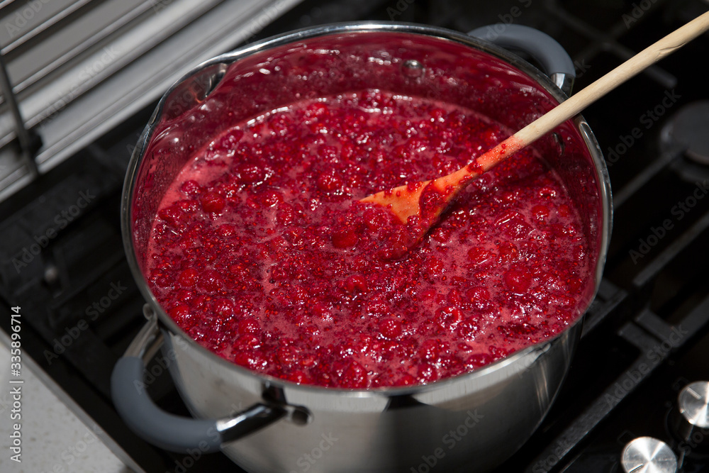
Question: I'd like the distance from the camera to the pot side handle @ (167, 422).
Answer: Estimated at 22.2 in.

